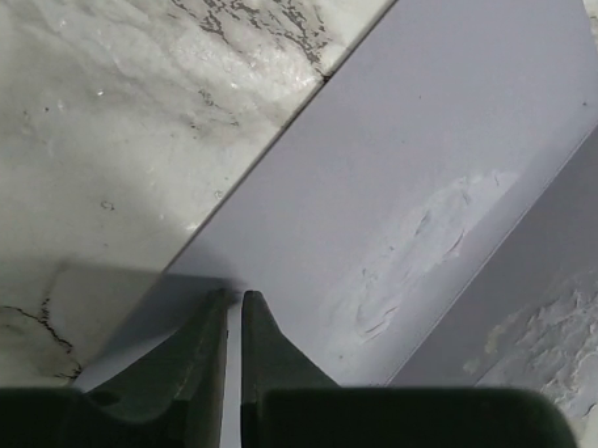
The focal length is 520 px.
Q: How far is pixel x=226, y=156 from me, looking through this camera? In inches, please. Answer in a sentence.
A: From the viewpoint of this photo, pixel x=226, y=156 is 5.4in away.
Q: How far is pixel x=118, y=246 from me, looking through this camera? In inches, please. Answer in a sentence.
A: From the viewpoint of this photo, pixel x=118, y=246 is 5.1in away.
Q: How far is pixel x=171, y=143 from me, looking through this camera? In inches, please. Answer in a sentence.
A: From the viewpoint of this photo, pixel x=171, y=143 is 5.1in away.
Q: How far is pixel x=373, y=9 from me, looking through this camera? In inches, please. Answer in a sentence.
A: From the viewpoint of this photo, pixel x=373, y=9 is 5.8in away.
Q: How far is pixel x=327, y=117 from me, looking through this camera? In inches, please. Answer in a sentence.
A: From the viewpoint of this photo, pixel x=327, y=117 is 5.9in away.
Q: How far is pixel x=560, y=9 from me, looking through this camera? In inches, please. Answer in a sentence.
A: From the viewpoint of this photo, pixel x=560, y=9 is 7.5in away.
